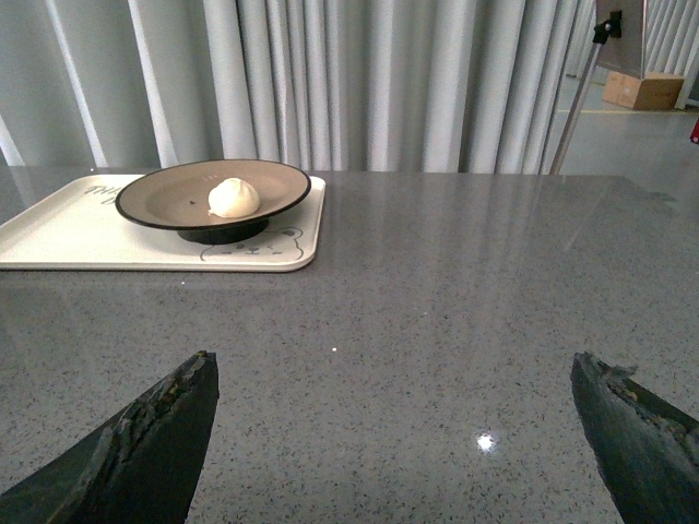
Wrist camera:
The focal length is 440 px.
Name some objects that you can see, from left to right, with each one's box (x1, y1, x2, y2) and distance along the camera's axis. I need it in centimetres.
1. white tray: [0, 175, 325, 272]; 53.4 cm
2. white curtain: [0, 0, 578, 172]; 70.3 cm
3. brown plate: [116, 159, 311, 243]; 54.1 cm
4. cream dumpling: [209, 178, 260, 218]; 49.0 cm

